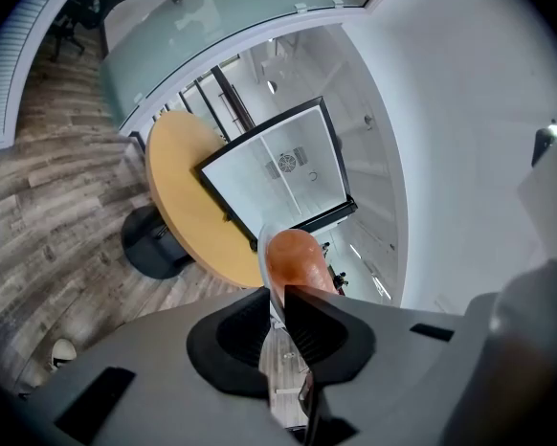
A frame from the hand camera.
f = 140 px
**With the sausage at (295, 257) as zero, what's the depth of the spot at pixel (331, 184)?**
47.9 centimetres

**With the spot at pixel (261, 216) as zero, what's the depth of the spot at pixel (287, 102)?**
250.4 centimetres

**With the spot at pixel (187, 274) as zero, what's the depth of the spot at pixel (341, 263)?**
475.0 centimetres

**What's the camera depth reading for the spot at pixel (152, 139)?**
27.3 centimetres

**Need depth of the spot at pixel (218, 264) from the camera.**
36.6 centimetres

**How far from the sausage at (295, 257) is the spot at pixel (287, 102)?**
453.6 centimetres

